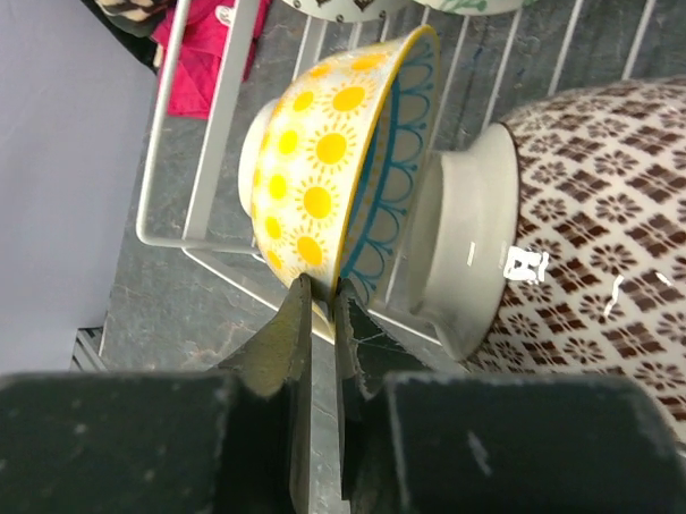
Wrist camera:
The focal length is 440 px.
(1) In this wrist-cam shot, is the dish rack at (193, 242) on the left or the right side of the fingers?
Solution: left
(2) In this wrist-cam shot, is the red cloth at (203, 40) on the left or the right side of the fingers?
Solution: left
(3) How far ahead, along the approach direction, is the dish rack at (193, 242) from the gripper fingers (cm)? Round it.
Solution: approximately 8 centimeters
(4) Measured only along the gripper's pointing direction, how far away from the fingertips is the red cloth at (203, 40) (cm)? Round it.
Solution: approximately 36 centimeters
